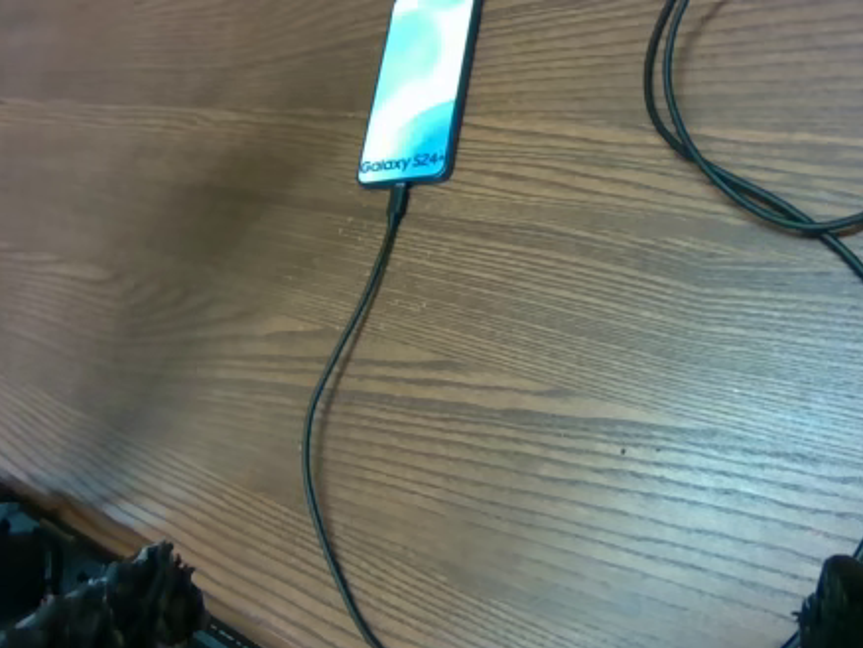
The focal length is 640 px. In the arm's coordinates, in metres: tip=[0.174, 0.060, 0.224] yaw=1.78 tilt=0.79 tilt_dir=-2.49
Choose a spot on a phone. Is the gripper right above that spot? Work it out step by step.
Phone: pixel (426, 60)
Where the gripper would land: (705, 545)
Error right in the picture ≈ -0.167 m
Error up in the picture ≈ 0.328 m
Picture right, in the arm's axes = (cos(yaw), sin(yaw)) = (cos(1.78), sin(1.78)) = (-0.208, 0.978)
Picture up, in the arm's axes = (-sin(yaw), cos(yaw)) = (-0.978, -0.208)
Move = error right × picture right + error up × picture up = -0.167 × (-0.208, 0.978) + 0.328 × (-0.978, -0.208) = (-0.286, -0.232) m
New position = tip + move = (0.174, 0.060) + (-0.286, -0.232) = (-0.112, -0.172) m
Distance to move = √((-0.286)² + (-0.232)²) = 0.368 m
Lined up (within 0.02 m)? 0.368 ≥ 0.02, so no
